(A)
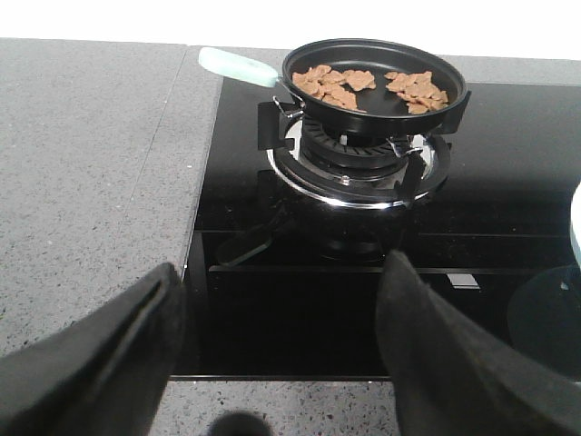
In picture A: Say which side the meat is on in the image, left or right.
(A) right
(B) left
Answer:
(A) right
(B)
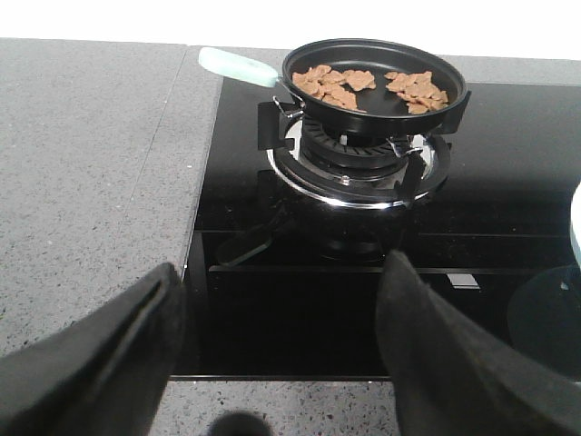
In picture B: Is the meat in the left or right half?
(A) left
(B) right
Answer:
(B) right
